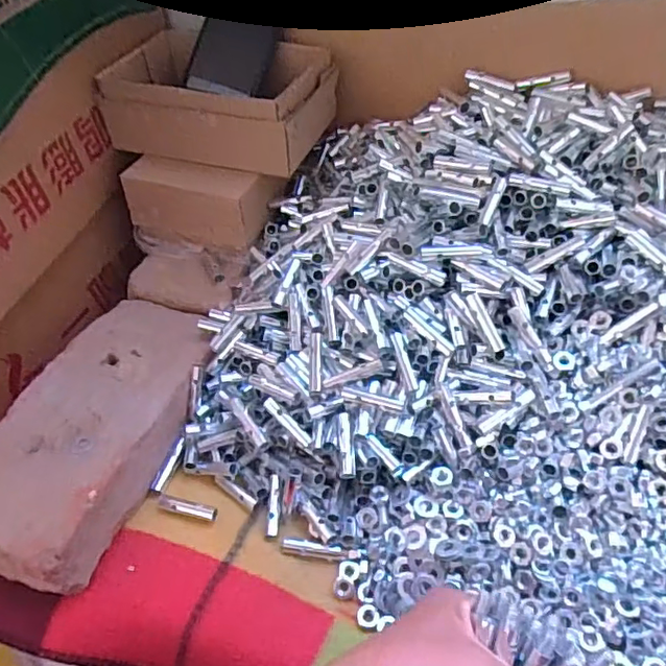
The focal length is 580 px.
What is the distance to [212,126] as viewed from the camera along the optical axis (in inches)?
19.51

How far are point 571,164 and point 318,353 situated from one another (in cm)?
23.9

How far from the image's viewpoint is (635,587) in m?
0.34

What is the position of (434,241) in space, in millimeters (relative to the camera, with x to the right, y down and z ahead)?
(76, -68, 435)

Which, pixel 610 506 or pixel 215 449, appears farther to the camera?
pixel 215 449

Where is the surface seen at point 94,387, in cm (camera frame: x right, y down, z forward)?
(-18.2, 4.2, 44.6)

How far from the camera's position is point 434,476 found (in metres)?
0.39

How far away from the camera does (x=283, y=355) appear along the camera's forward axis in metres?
0.44

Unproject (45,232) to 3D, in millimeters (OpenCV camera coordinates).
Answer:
(-241, -84, 489)

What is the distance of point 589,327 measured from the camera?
40.3cm

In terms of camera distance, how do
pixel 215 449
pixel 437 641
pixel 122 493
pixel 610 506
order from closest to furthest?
pixel 437 641
pixel 610 506
pixel 122 493
pixel 215 449

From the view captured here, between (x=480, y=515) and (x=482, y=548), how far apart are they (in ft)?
0.07

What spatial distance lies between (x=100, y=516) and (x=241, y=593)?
0.10m

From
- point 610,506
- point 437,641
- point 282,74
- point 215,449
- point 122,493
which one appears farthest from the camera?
point 282,74

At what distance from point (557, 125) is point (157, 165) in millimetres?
342

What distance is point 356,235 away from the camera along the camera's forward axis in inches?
17.99

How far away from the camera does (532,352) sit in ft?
1.31

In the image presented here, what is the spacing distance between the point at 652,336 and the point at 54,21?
0.50 meters

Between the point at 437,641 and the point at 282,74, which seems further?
the point at 282,74

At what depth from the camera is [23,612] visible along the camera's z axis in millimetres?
383

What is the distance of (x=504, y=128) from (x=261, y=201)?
21.5cm

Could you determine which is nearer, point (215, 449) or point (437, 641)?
point (437, 641)

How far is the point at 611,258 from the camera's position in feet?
1.36
